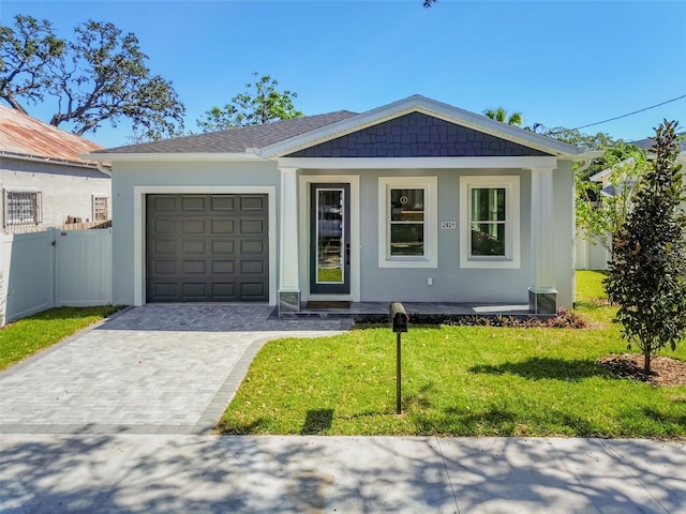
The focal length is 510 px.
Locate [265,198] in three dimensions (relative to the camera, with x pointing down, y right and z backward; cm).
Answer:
(-124, -165, -1081)

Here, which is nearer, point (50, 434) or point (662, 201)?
point (50, 434)

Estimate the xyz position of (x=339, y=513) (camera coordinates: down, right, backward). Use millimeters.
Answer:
(1692, -25, -3365)

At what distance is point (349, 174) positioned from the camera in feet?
34.4

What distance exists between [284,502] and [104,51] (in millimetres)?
35160

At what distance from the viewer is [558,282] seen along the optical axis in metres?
10.2

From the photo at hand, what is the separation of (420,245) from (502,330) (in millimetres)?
2742

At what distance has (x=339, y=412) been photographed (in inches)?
195

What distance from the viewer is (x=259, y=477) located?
150 inches

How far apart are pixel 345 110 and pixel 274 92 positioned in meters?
19.4

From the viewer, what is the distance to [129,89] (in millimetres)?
32750

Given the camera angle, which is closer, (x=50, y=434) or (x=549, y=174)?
(x=50, y=434)

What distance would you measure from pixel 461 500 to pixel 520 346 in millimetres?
4369

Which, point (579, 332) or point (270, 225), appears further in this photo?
point (270, 225)

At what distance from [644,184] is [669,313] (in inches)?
61.0

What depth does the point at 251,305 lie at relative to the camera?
1073 cm

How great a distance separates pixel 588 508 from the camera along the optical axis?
3400 millimetres

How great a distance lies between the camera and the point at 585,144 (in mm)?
36250

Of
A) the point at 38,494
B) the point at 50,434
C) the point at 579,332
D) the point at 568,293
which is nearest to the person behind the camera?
the point at 38,494

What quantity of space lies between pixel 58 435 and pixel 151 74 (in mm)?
33264

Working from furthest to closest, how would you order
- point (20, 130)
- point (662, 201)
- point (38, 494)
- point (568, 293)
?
point (20, 130) > point (568, 293) > point (662, 201) > point (38, 494)

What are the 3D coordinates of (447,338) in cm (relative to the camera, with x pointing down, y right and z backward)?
(128, 163, -795)

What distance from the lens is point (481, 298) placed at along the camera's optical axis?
10484 millimetres
